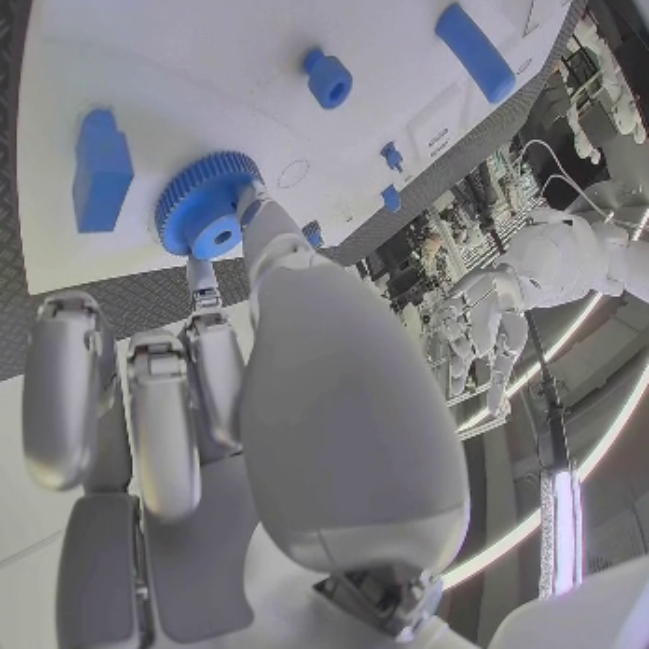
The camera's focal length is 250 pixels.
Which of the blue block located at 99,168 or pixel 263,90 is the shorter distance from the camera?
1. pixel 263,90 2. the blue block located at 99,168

2

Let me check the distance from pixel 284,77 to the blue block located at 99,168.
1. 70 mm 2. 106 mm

1

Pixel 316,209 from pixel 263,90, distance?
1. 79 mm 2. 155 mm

2

